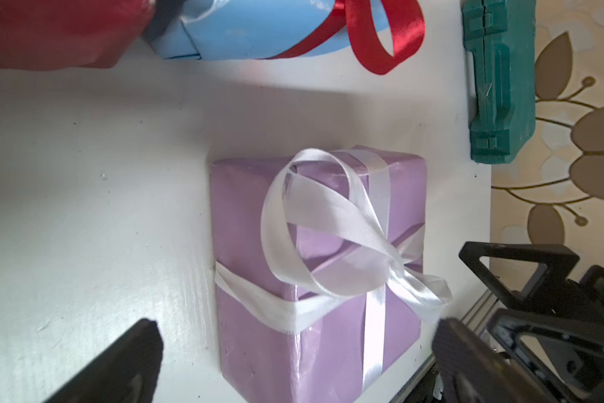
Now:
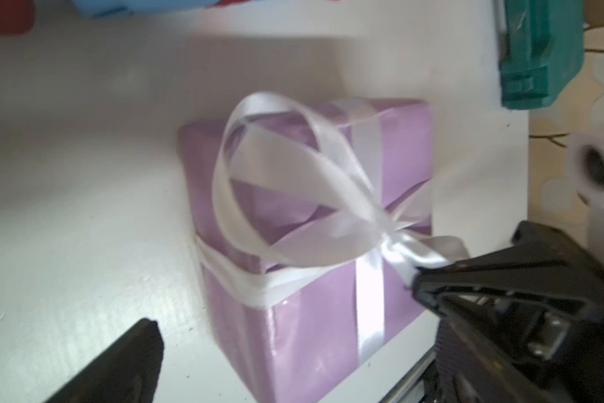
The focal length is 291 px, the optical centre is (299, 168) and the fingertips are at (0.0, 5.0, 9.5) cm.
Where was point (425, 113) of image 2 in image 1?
[422, 167]
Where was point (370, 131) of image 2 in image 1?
[382, 180]
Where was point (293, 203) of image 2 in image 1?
[324, 238]
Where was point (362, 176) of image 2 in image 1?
[375, 217]
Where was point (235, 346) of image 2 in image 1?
[250, 371]
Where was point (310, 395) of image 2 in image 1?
out of view
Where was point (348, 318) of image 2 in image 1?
[356, 347]
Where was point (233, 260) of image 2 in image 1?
[265, 287]
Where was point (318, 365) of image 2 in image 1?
[331, 391]
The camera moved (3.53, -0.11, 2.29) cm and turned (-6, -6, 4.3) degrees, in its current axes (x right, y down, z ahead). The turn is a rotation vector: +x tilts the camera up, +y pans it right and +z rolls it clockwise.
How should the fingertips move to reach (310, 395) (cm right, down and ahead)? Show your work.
Same point in image 1: out of view, so can't triangulate
Estimated depth ≈ 14.0 cm
Right of the camera ≈ 0.5 cm
Down from the camera ≈ 10.2 cm
From the fingertips = (right, down, depth) - fingertips = (0.5, 10.2, 14.0) - (0.0, 5.0, 9.5) = (0.5, 5.2, 4.5) cm
Between the fingers? no
